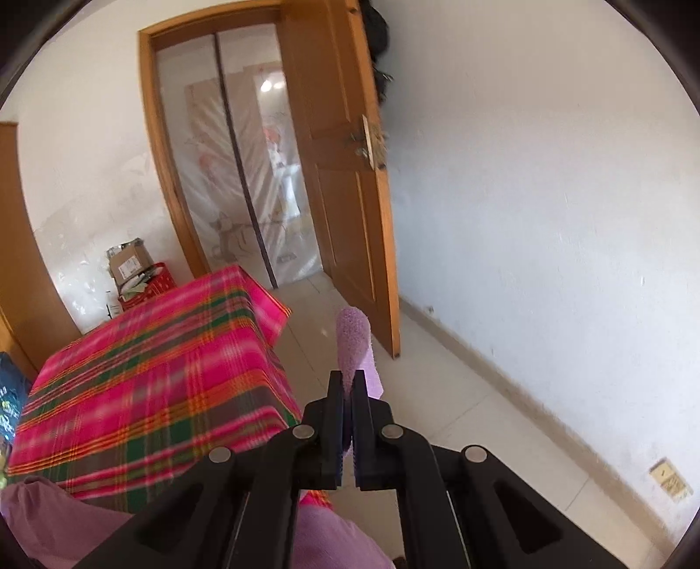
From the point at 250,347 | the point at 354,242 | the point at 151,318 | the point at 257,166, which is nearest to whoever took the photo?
the point at 250,347

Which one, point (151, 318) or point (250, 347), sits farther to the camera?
point (151, 318)

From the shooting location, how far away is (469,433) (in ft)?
3.138

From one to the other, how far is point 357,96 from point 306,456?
106.3cm

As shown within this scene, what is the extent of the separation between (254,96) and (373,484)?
2237mm

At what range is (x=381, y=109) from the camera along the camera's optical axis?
111.6cm

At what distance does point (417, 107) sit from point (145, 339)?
1.288 metres

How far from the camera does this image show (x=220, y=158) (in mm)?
1575

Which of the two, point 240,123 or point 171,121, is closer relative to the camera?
point 171,121

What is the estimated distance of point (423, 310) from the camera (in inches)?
59.97

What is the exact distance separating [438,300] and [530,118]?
1005 millimetres

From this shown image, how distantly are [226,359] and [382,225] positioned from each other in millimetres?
802

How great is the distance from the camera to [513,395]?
1001mm

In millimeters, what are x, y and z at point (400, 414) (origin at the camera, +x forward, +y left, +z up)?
(1108, -228, -476)

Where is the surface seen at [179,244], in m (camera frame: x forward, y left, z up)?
(1.415, 1.057, 0.389)

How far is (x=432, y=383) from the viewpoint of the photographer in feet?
3.955

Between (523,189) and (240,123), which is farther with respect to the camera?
(240,123)

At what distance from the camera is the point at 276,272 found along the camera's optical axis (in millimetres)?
2188

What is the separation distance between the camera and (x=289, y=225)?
210.8cm

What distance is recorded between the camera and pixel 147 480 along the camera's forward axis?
213 millimetres

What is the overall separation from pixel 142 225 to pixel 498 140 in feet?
6.056

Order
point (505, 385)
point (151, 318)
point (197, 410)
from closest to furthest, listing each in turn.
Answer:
point (197, 410) → point (151, 318) → point (505, 385)

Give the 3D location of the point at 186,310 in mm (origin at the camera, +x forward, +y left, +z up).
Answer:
(537, 369, -10)
